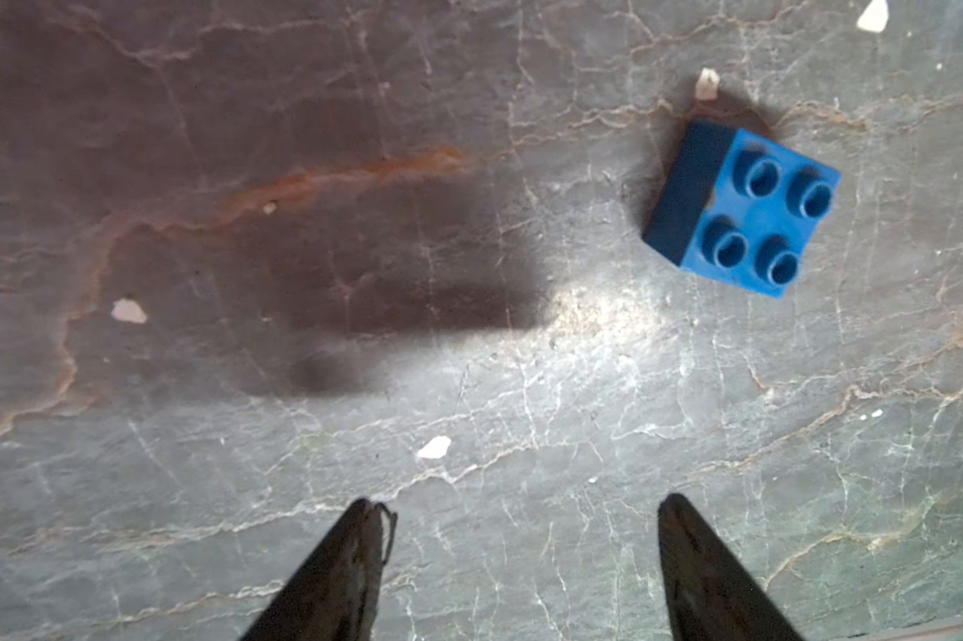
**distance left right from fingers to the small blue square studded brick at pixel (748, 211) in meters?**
0.052 m to the right

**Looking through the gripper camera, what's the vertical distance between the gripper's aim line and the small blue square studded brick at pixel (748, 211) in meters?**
0.048 m up

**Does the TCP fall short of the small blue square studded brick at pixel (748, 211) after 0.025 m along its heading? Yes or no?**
Yes

